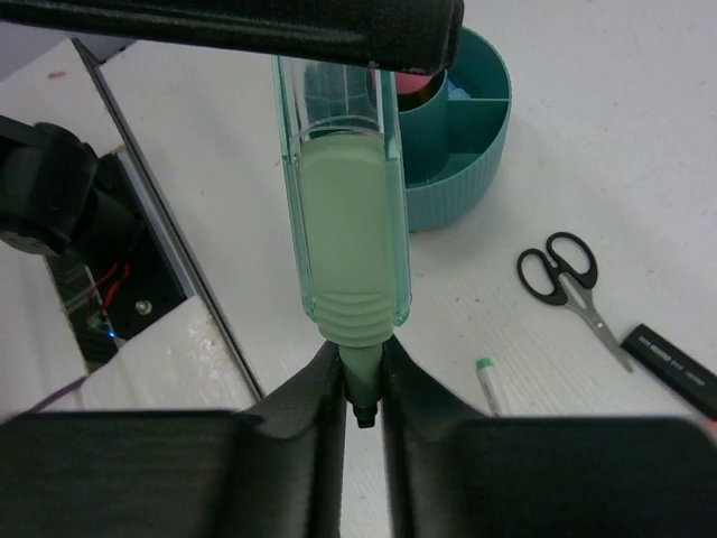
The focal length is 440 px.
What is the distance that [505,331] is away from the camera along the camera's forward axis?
0.345m

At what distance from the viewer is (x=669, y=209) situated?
34.9 cm

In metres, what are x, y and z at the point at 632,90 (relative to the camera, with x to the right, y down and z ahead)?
(0.234, -0.164, 0.385)

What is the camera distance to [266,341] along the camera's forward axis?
1.243 feet

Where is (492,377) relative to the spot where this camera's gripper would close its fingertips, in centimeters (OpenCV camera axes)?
(9.5, 5.8, 17.9)

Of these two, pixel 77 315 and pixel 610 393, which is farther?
pixel 77 315

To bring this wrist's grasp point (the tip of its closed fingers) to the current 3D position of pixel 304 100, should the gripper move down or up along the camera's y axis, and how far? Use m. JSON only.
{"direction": "up", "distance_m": 0.054}

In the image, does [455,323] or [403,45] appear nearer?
[403,45]

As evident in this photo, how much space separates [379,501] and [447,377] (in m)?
0.105

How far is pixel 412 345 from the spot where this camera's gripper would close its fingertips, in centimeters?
21.2

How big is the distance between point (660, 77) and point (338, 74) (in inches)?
16.50

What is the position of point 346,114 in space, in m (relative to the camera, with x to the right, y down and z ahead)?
(-0.004, -0.033, 0.090)

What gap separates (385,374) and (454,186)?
0.217m

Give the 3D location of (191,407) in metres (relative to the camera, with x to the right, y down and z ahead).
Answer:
(-0.148, 0.110, 0.368)

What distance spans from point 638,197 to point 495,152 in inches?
5.57

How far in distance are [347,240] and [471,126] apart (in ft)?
0.856

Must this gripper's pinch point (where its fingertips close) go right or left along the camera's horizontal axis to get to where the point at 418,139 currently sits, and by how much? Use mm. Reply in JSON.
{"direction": "right", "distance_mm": 37}

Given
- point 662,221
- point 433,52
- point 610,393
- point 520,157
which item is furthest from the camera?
point 520,157

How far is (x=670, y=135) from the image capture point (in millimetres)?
367

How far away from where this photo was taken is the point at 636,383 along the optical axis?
316mm

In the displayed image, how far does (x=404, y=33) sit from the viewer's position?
6.7 cm

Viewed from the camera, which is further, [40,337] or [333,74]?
[40,337]

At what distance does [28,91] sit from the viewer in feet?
1.697

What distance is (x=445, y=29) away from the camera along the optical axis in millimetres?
67

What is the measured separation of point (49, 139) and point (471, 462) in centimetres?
38.2

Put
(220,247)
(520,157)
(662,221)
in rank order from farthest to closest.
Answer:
(220,247), (520,157), (662,221)

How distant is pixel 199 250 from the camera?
0.419m
